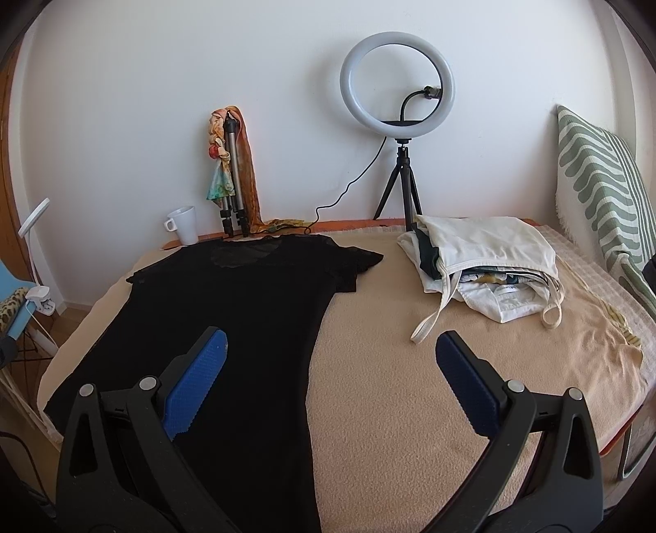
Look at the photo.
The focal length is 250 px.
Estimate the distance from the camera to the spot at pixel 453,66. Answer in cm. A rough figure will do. 45 cm
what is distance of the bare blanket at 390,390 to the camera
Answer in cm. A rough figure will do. 22 cm
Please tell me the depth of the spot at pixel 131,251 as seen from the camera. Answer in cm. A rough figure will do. 72 cm
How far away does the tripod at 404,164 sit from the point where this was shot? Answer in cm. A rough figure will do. 53 cm
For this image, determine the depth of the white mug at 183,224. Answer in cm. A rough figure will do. 59 cm
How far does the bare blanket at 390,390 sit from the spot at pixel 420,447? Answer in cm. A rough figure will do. 7 cm
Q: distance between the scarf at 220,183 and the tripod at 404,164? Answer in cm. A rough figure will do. 44 cm
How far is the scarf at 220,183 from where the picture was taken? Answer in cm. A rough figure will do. 56 cm
